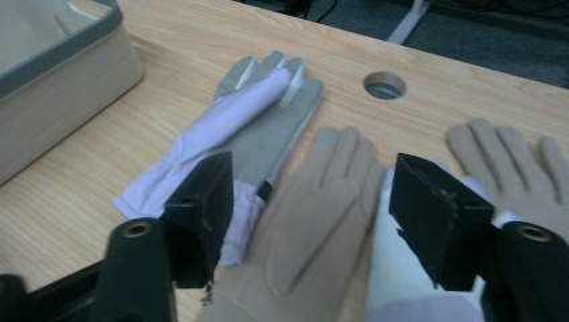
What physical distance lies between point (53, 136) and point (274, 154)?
236 mm

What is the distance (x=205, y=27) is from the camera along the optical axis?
0.433m

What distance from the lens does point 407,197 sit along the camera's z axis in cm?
9.0

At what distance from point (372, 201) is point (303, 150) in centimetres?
8.6

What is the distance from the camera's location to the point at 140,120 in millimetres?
328

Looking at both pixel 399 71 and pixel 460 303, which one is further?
pixel 399 71

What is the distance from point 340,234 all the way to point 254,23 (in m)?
0.342

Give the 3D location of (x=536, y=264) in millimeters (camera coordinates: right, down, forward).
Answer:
(47, 19, 53)

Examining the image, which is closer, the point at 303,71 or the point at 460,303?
the point at 460,303

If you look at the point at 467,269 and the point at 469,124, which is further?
the point at 469,124

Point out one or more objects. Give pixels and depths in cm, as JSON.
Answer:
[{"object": "tan glove", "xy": [316, 208], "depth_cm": 23.7}, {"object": "grey-rimmed bin", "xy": [61, 74], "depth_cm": 27.9}, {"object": "lilac-and-grey glove", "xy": [248, 128], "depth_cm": 27.8}]

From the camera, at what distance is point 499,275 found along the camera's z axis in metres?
0.064

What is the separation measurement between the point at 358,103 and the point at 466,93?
0.405 feet

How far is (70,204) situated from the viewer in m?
0.270

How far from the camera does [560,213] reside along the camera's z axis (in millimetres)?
222

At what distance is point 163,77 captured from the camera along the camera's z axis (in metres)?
0.371

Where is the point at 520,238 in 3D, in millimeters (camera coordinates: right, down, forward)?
(49, 16, 61)

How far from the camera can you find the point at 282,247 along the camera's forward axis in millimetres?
231
